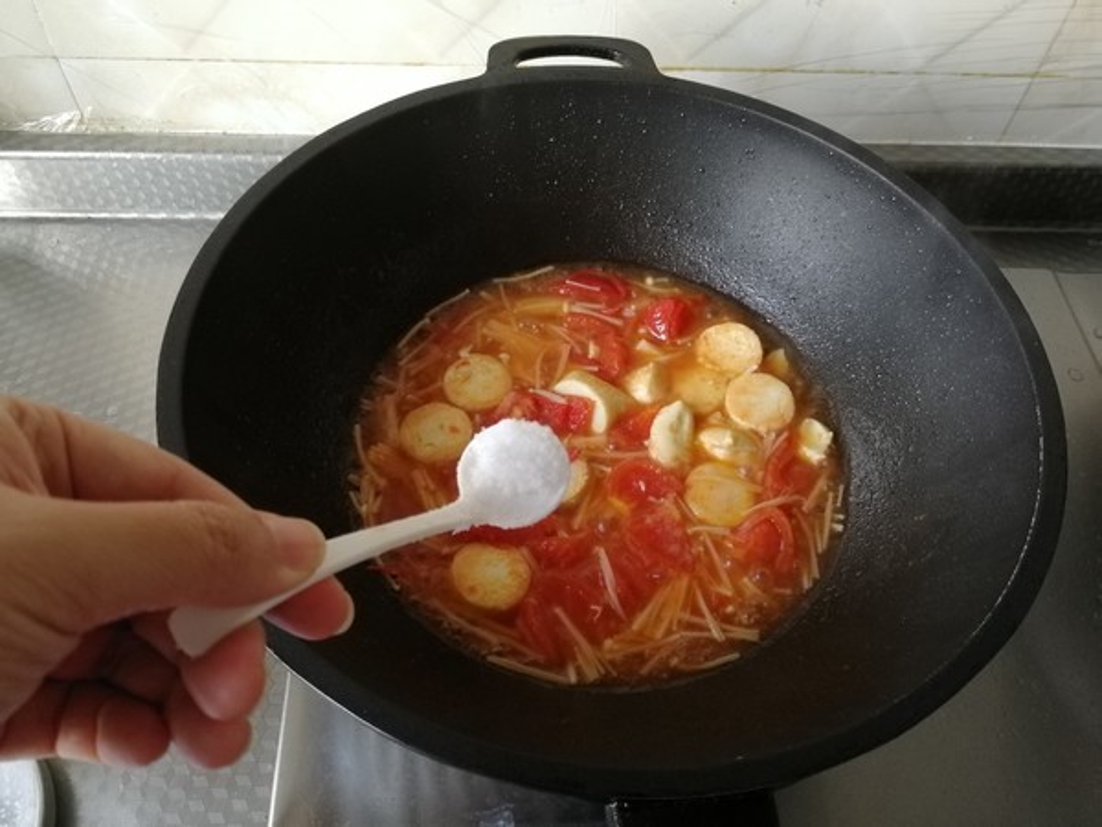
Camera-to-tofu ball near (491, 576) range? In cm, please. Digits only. 56.6
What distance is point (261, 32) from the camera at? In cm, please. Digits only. 63.5
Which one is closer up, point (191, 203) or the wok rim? wok rim
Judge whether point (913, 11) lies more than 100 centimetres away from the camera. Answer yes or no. No
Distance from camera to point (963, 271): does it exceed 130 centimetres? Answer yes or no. No
